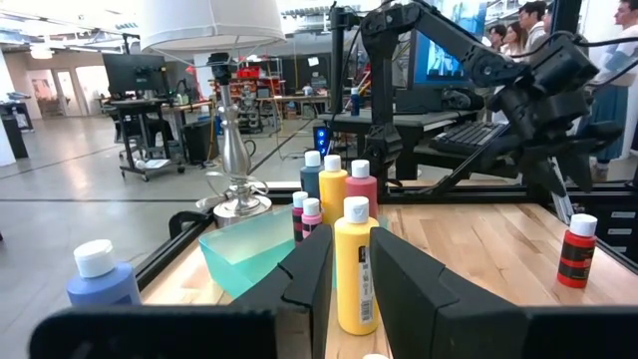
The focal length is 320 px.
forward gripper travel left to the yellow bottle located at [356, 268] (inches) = 8
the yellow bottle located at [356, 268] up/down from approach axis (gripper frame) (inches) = down 6
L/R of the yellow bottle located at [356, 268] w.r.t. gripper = right
